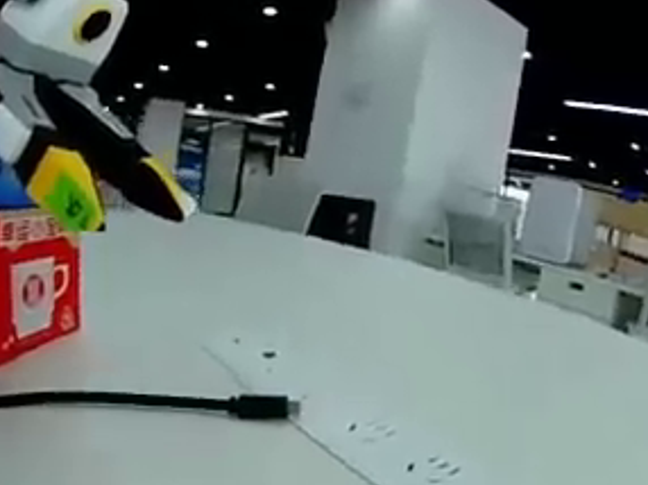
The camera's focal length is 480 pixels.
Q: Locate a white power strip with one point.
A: column 404, row 465
